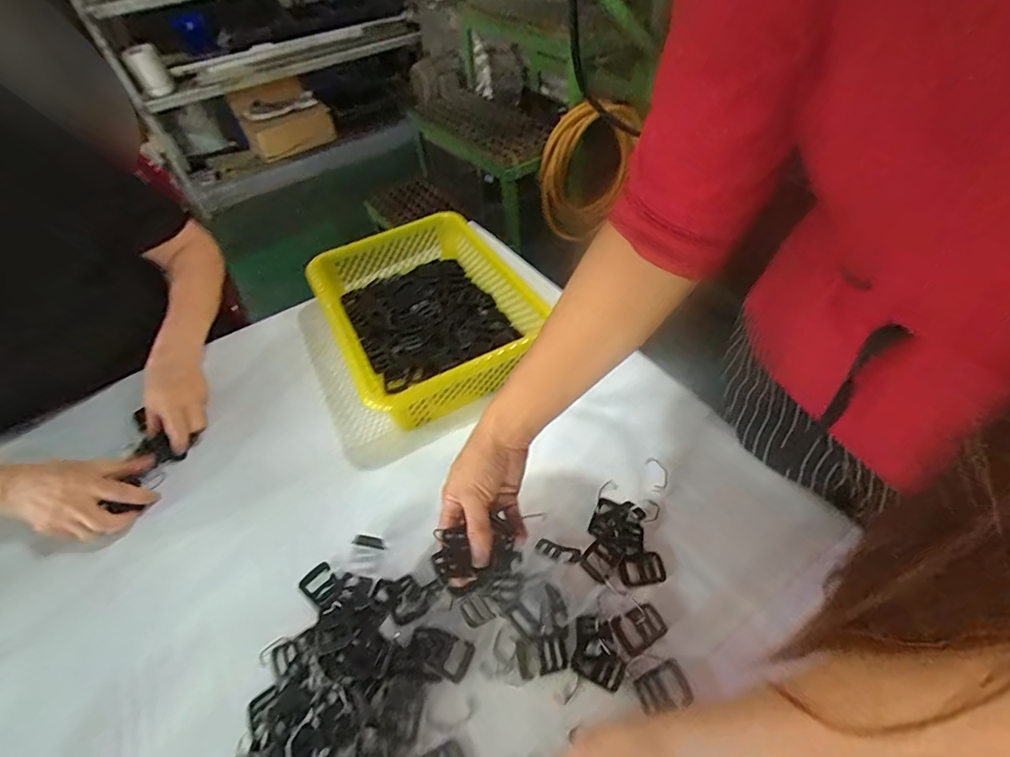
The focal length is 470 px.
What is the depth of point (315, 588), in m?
0.465
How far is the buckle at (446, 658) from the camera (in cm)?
41.3
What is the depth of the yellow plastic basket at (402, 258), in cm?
67.6
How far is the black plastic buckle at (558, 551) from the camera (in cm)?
46.3
